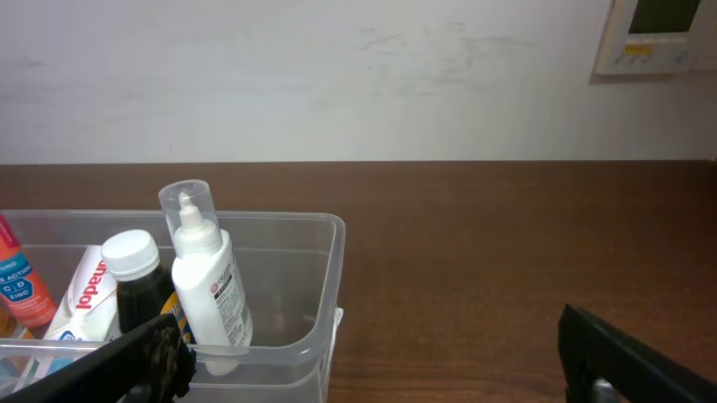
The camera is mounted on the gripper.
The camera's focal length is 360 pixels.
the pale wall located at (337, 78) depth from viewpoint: 562 mm
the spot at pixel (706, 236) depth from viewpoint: 415 mm
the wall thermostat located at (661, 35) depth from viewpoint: 502 mm
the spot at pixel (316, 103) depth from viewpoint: 582 mm
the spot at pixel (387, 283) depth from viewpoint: 359 mm
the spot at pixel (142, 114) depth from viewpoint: 600 mm
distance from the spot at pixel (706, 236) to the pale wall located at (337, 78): 511 mm
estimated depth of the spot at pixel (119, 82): 576 mm
